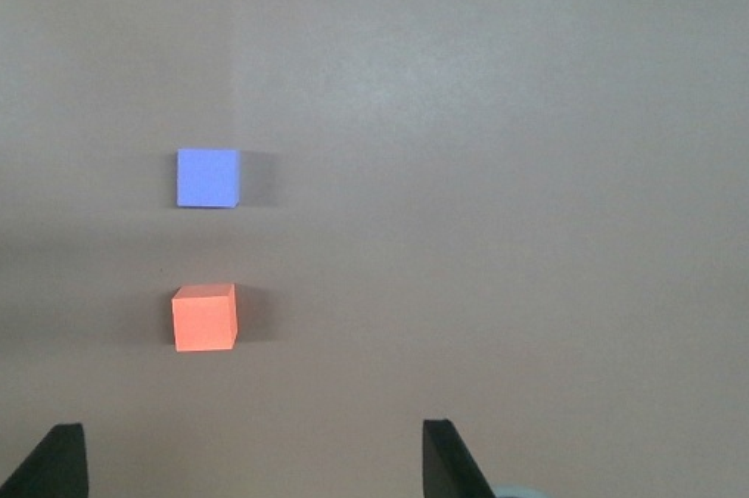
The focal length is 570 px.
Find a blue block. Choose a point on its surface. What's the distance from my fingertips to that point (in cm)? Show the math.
Where the fingertips would meet: pixel (255, 430), depth ≈ 16.4 cm
Blue block: pixel (208, 173), depth ≈ 59.8 cm
Ahead = object depth - fingertip depth = 59.8 - 16.4 = 43.4 cm
Right of the fingertips ≈ -7.7 cm
Down from the fingertips ≈ -11.2 cm
Total distance = sqrt(ahead^2 + right^2 + down^2) = sqrt(43.4^2 + (-7.7)^2 + (-11.2)^2) = 45.5 cm
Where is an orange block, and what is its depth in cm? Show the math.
Pixel: (205, 308)
Edge pixels: (203, 284), (206, 349)
Size in pixels = sqrt((206 - 203)^2 + (349 - 284)^2) = 65 px
Real size ≈ 7.3 cm
Depth = focal length * real size / size in pixels = 570 * 7.3 / 65 = 64.0 cm
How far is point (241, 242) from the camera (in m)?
0.672
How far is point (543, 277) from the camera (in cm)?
67.6
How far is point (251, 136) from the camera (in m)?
0.652
